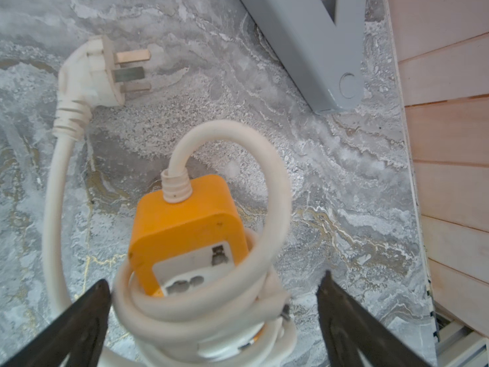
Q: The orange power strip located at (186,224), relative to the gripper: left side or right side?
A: left
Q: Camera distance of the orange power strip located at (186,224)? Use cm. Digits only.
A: 8.9
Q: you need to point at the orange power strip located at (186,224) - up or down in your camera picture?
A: up
